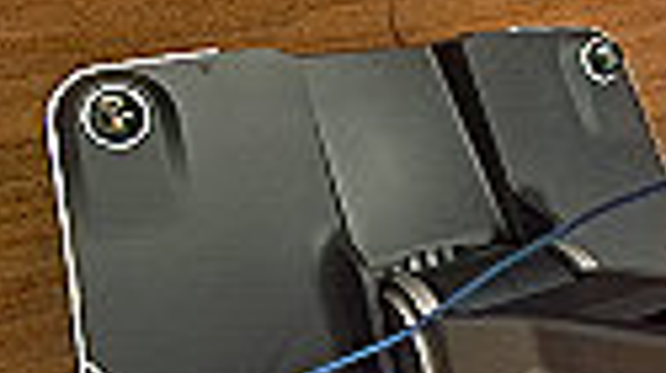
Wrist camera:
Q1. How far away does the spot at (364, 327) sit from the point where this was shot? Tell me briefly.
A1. The spot at (364, 327) appears at a camera distance of 412mm.

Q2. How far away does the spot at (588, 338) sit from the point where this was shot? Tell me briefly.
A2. The spot at (588, 338) appears at a camera distance of 242mm.

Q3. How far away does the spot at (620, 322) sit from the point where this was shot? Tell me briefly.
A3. The spot at (620, 322) appears at a camera distance of 241mm.

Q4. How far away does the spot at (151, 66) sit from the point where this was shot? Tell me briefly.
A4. The spot at (151, 66) appears at a camera distance of 435mm.

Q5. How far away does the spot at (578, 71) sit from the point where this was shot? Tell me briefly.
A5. The spot at (578, 71) appears at a camera distance of 568mm.

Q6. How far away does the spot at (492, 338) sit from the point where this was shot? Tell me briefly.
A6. The spot at (492, 338) appears at a camera distance of 299mm.

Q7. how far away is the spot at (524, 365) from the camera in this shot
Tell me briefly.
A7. Measured from the camera, the spot at (524, 365) is 284mm away.

